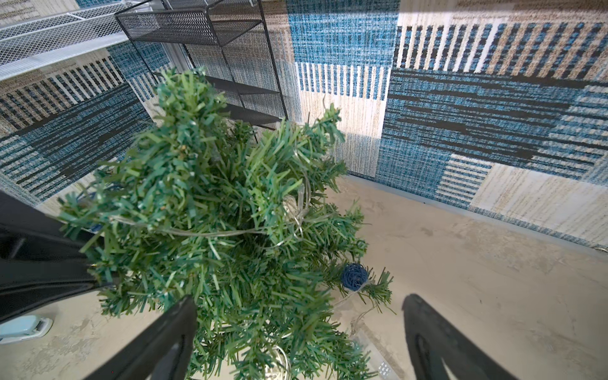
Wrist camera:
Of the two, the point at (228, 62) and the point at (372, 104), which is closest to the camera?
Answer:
the point at (372, 104)
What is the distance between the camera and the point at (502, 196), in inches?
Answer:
around 17.2 inches
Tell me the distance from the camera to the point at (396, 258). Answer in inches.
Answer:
around 16.4 inches
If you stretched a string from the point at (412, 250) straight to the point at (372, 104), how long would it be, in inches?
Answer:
around 11.6 inches
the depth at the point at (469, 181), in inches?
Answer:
around 17.9 inches
